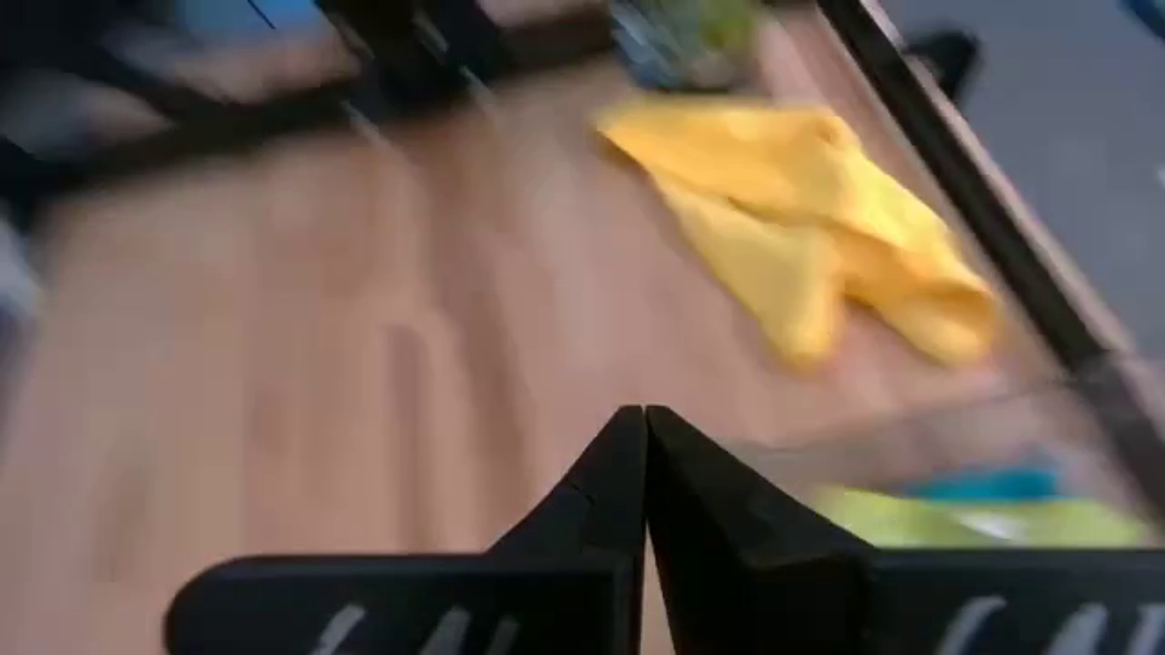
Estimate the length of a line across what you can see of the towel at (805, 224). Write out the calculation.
Actual size ≈ 12.0 cm
Opposite edges: (729, 286), (876, 167)
Size in pixels = √((876 - 729)² + (286 - 167)²) = 189 px
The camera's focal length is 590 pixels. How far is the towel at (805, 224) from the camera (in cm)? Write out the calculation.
Depth = focal length · actual size / size in pixels = 590 · 12.0 / 189 = 37.5 cm
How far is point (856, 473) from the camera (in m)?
0.34
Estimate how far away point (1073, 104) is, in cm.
42.6
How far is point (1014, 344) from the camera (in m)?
0.35
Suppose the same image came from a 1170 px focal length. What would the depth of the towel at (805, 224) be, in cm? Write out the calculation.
Depth = focal length · actual size / size in pixels = 1170 · 12.0 / 189 = 74.3 cm
